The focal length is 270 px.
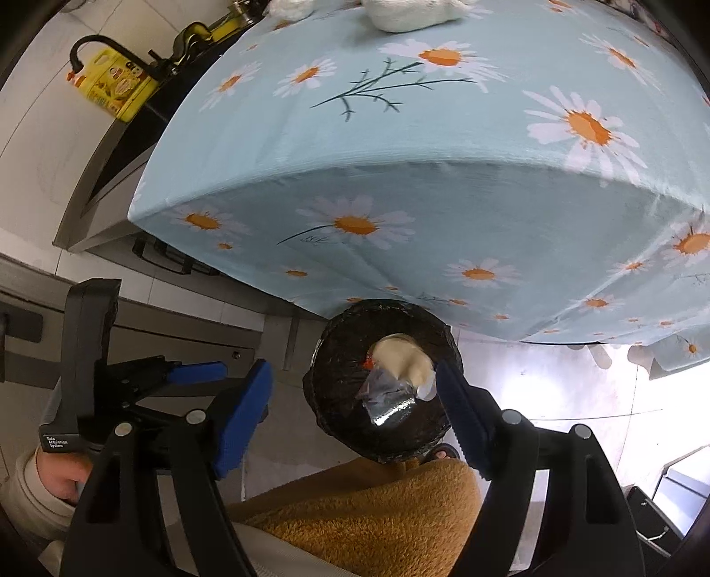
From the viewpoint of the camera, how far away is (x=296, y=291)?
1.171 ft

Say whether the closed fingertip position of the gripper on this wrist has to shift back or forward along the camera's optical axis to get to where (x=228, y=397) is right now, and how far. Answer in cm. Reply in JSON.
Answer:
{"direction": "back", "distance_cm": 4.3}

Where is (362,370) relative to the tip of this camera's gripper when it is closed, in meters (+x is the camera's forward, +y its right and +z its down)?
(0.366, 0.020, 0.105)

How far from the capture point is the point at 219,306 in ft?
2.855

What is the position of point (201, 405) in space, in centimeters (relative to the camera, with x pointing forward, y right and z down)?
(78.9, -52.3, 38.4)

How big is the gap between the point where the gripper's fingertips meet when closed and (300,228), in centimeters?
8.7

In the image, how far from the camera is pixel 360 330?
458mm

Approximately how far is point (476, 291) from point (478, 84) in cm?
17.3

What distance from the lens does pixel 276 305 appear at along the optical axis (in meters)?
1.109

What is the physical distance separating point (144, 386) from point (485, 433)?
23.1 centimetres

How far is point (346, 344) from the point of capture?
46.3 cm

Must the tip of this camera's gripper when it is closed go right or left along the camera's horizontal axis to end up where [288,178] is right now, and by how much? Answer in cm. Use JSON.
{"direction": "left", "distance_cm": 2.8}

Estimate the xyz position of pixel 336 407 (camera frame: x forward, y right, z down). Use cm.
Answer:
(43.6, -2.6, 19.1)

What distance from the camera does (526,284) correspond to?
0.564 feet

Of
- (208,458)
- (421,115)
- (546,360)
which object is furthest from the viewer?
(546,360)

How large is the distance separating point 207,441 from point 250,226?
0.432 ft

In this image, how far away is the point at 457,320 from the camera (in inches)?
14.53

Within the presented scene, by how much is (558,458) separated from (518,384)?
0.883 metres

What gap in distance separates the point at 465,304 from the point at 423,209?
7.25 inches

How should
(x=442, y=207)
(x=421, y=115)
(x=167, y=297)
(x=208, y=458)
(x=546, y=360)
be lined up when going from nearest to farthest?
(x=208, y=458)
(x=421, y=115)
(x=442, y=207)
(x=167, y=297)
(x=546, y=360)

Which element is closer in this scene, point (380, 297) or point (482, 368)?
point (380, 297)

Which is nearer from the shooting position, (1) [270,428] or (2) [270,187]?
(2) [270,187]

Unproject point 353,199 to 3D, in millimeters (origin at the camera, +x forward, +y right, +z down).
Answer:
(116, 1, -42)

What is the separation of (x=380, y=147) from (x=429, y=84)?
0.138ft

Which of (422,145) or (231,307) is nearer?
(422,145)

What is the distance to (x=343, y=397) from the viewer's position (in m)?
0.458

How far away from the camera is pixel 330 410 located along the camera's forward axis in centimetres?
42.2
